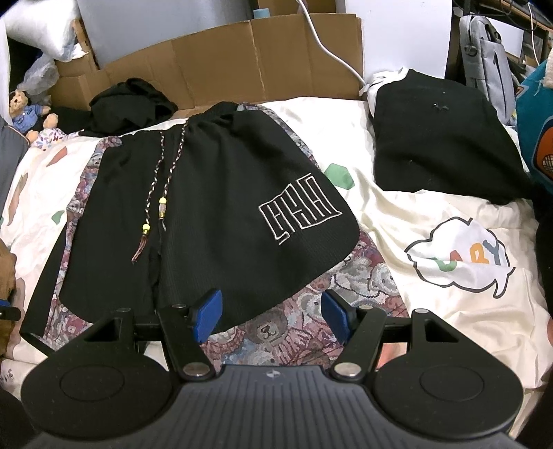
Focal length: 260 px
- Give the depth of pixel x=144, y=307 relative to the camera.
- Around 25.7 cm.
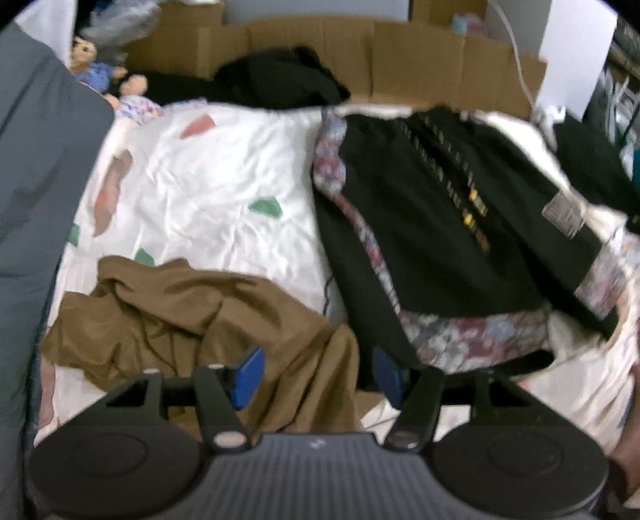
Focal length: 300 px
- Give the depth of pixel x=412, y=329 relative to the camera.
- Around 30.6 cm.
